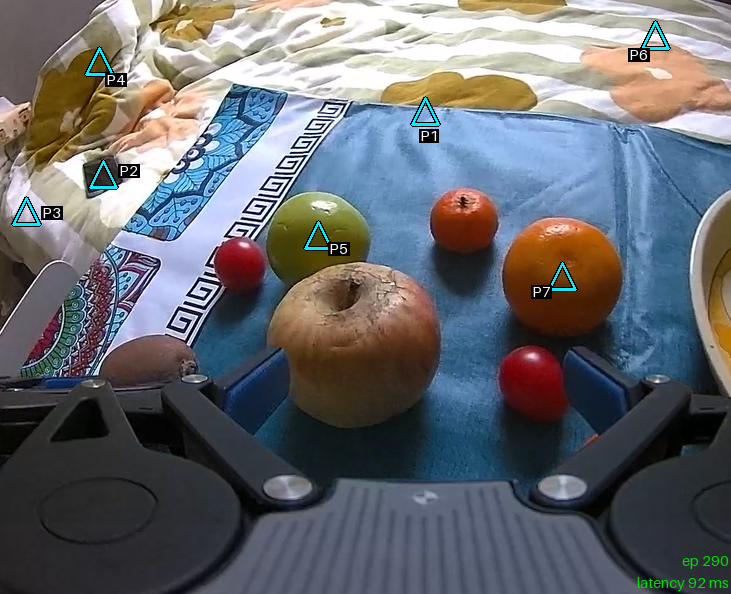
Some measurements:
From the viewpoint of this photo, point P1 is 356 millimetres away.
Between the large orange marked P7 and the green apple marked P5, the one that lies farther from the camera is the green apple.
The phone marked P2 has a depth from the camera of 778 millimetres.
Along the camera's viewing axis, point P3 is 740 millimetres out.
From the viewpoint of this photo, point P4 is 816 millimetres away.
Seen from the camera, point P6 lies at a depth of 700 millimetres.
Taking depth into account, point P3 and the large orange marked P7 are 953 millimetres apart.
